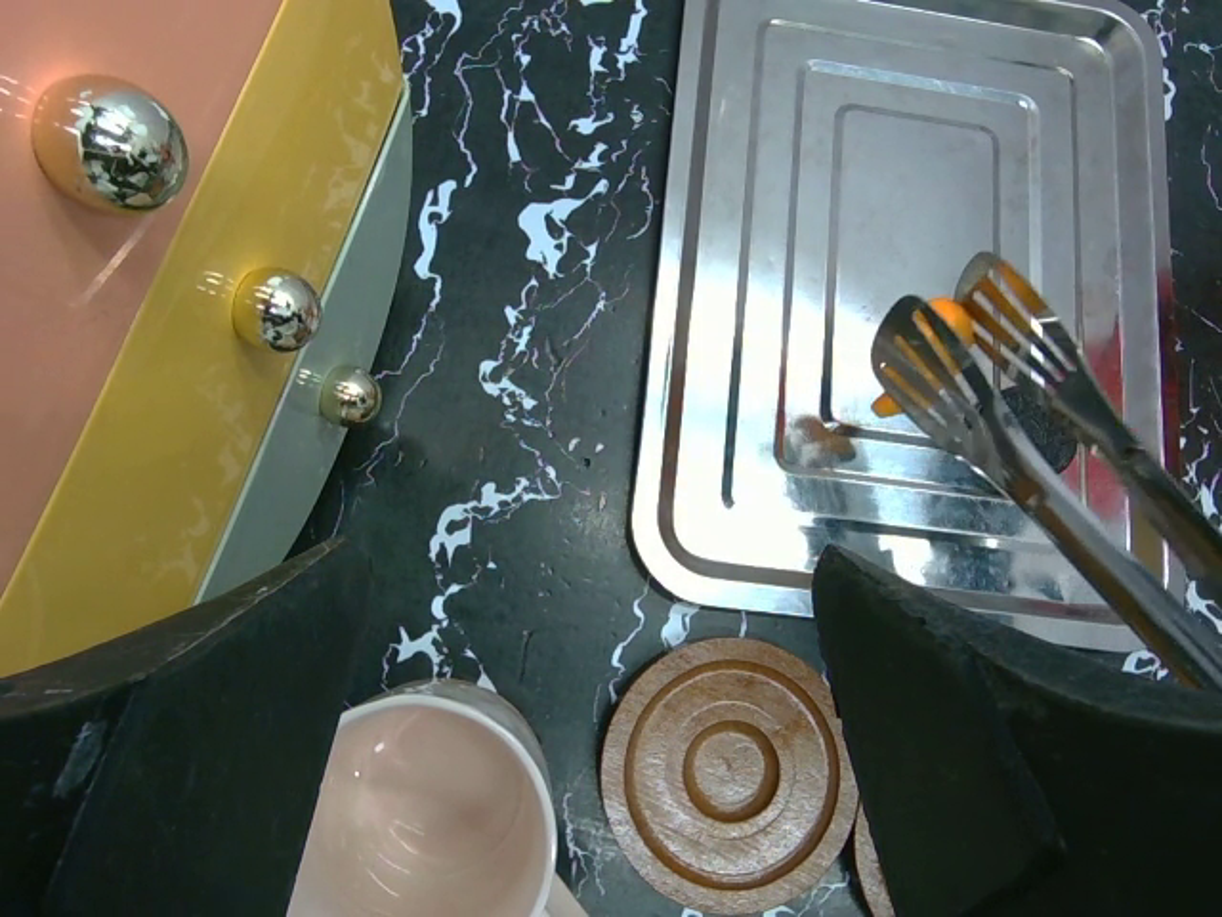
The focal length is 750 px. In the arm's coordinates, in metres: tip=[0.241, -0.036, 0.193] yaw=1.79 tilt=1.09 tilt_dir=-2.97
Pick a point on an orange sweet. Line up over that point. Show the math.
Orange sweet: at (951, 316)
Spot straight below the gripper: (553, 596)
Offset right in the picture ~ 0.136 m
Offset up in the picture ~ 0.097 m
Picture right, in the arm's axes = (cos(yaw), sin(yaw)) = (cos(1.79), sin(1.79)) = (-0.217, 0.976)
Picture up, in the arm's axes = (-sin(yaw), cos(yaw)) = (-0.976, -0.217)
Move = offset right * picture right + offset up * picture up = 0.136 * (-0.217, 0.976) + 0.097 * (-0.976, -0.217) = (-0.124, 0.112) m
Target = tip + move = (0.241, -0.036) + (-0.124, 0.112) = (0.117, 0.076) m
Length of the move = sqrt((-0.124)**2 + 0.112**2) = 0.167 m
Already lined up (within 0.02 m)? 0.167 >= 0.02, so no
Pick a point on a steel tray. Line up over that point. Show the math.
Steel tray: at (766, 230)
Spot straight below the gripper: (553, 596)
Offset right in the picture ~ 0.100 m
Offset up in the picture ~ 0.178 m
Picture right, in the arm's axes = (cos(yaw), sin(yaw)) = (cos(1.79), sin(1.79)) = (-0.217, 0.976)
Picture up, in the arm's axes = (-sin(yaw), cos(yaw)) = (-0.976, -0.217)
Move = offset right * picture right + offset up * picture up = 0.100 * (-0.217, 0.976) + 0.178 * (-0.976, -0.217) = (-0.195, 0.059) m
Target = tip + move = (0.241, -0.036) + (-0.195, 0.059) = (0.046, 0.023) m
Length of the move = sqrt((-0.195)**2 + 0.059**2) = 0.204 m
Already lined up (within 0.02 m)? 0.204 >= 0.02, so no
